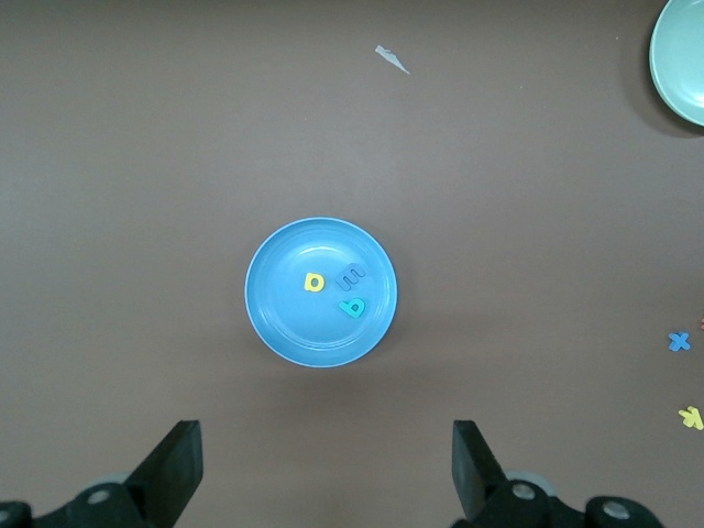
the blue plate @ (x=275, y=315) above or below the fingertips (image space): above
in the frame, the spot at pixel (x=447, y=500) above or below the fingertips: below
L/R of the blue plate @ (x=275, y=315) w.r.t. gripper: left
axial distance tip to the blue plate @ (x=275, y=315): 40.7cm
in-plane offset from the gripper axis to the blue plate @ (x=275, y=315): 9.8cm to the left, then 3.6cm down
